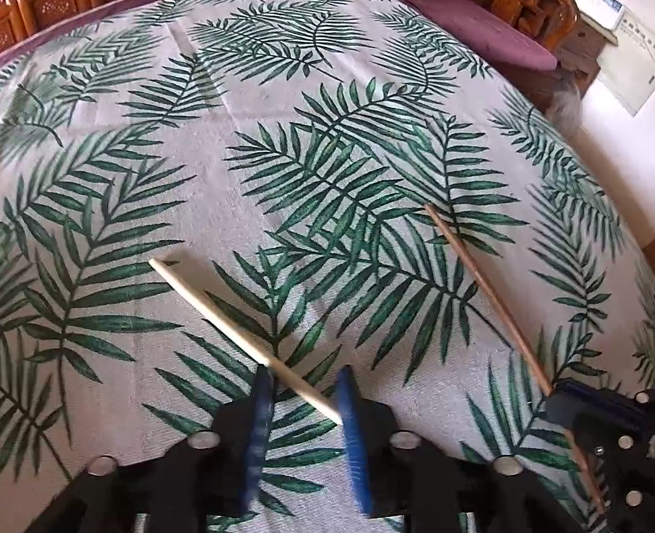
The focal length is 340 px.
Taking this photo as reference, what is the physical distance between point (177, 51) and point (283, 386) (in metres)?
0.282

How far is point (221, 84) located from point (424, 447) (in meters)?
0.245

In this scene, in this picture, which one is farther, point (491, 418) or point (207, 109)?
point (207, 109)

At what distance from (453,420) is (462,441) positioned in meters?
0.011

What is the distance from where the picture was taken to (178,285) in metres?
0.138

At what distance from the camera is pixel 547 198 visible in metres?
0.209

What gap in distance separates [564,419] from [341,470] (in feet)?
0.359

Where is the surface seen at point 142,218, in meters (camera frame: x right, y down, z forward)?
(-0.092, -0.025, 0.152)

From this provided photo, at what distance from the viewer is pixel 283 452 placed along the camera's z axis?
0.373 feet

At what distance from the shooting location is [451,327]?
0.488 feet

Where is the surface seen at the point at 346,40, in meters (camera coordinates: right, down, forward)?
(0.022, -0.214, 0.273)

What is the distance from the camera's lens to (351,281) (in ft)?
0.498

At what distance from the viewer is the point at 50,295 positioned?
12.5 cm

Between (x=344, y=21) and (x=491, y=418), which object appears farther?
(x=344, y=21)

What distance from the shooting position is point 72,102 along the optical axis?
19.4 centimetres

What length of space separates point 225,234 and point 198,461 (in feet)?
0.354

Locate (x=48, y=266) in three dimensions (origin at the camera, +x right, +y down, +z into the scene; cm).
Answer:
(-14.2, -0.3, 13.2)

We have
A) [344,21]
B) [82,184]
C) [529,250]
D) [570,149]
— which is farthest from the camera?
[344,21]

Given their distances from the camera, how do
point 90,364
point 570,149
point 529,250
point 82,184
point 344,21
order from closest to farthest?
point 90,364 < point 82,184 < point 529,250 < point 570,149 < point 344,21

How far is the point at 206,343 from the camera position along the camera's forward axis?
129 millimetres

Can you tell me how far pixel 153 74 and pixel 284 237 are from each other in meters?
0.193

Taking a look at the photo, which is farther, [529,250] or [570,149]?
[570,149]

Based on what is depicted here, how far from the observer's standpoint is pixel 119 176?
0.163 meters
